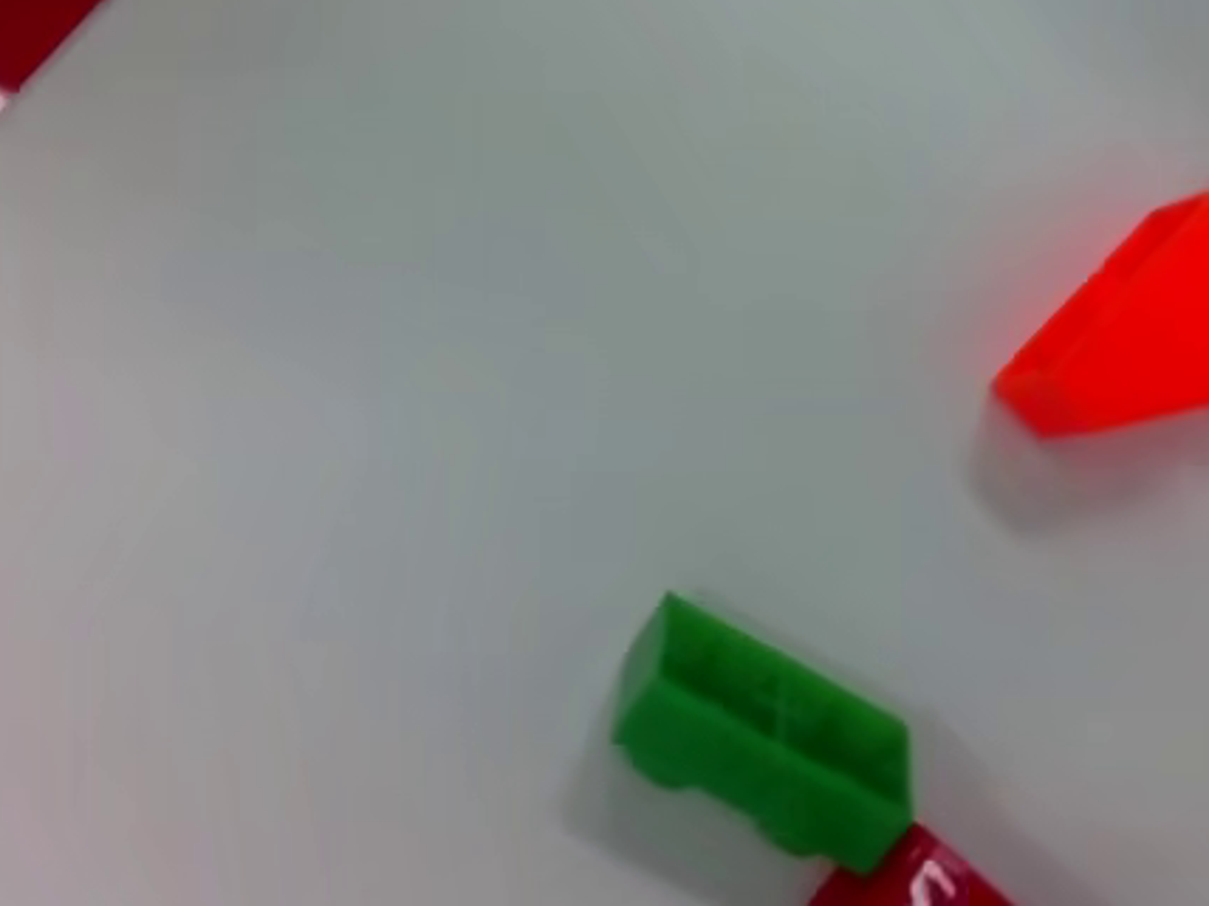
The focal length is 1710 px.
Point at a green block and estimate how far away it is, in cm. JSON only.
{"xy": [721, 715], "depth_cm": 17.3}
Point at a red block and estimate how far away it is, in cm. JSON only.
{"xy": [1184, 325], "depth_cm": 19.5}
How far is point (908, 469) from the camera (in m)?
0.198
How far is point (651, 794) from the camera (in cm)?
18.4
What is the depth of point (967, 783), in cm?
19.4
